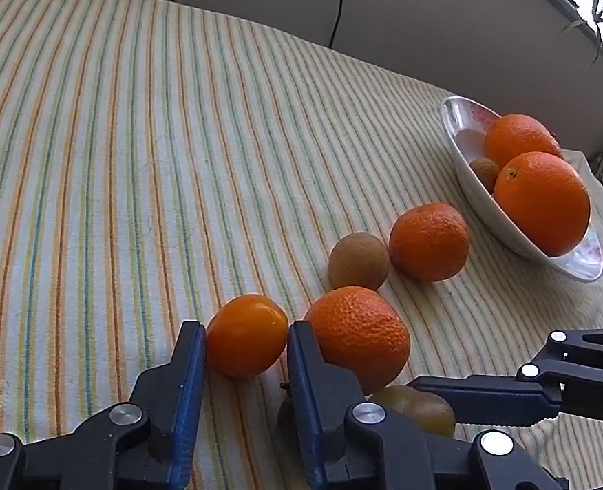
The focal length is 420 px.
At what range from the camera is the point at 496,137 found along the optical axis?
0.288 m

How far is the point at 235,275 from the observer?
15.4cm

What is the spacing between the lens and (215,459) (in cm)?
10.9

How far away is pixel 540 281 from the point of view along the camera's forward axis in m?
0.262

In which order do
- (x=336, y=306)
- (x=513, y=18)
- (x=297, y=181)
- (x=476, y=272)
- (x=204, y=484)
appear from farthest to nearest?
(x=513, y=18) → (x=476, y=272) → (x=297, y=181) → (x=336, y=306) → (x=204, y=484)

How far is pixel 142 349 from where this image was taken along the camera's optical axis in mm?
119

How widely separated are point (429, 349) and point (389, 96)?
0.735 ft

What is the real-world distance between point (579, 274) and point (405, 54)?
1.306ft

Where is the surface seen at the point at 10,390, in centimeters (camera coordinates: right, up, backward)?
(-7.8, -4.2, -9.1)

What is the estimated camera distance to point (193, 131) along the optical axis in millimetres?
193

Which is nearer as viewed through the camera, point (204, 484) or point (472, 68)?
point (204, 484)

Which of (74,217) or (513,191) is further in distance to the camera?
(513,191)

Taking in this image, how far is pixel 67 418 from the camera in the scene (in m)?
0.096

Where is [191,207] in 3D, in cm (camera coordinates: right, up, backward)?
(-4.4, 1.5, -16.3)

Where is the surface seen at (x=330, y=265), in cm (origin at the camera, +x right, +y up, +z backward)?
(1.2, -0.8, -17.0)

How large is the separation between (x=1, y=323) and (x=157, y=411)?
63 mm

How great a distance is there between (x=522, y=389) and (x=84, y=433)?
137 millimetres

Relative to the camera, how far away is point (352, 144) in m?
0.249

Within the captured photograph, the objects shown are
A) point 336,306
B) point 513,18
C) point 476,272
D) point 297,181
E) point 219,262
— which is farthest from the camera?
point 513,18

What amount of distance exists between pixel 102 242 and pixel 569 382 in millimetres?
178

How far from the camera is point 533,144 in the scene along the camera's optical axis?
26.9cm

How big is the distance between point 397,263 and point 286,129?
0.096 m

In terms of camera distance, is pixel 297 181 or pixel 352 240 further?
pixel 297 181
